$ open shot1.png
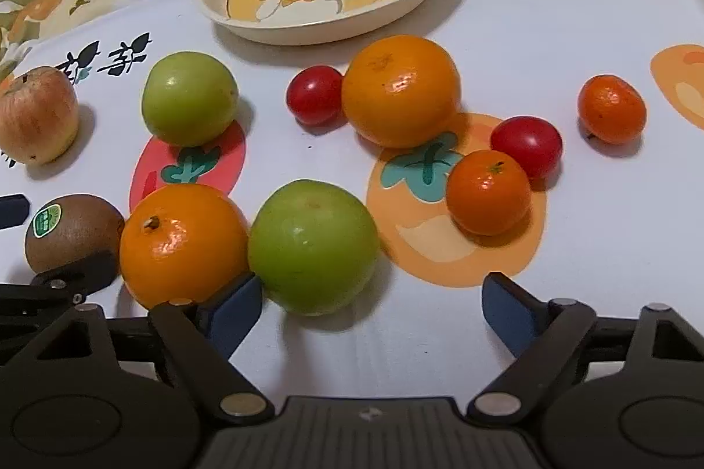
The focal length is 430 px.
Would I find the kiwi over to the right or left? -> Left.
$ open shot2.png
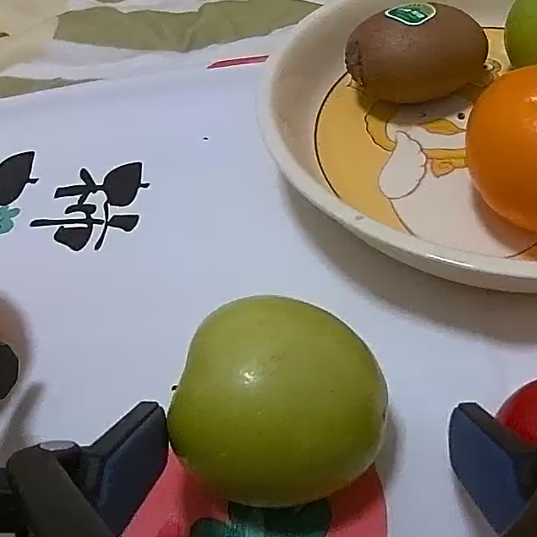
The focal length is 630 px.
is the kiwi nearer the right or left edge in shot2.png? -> Right.
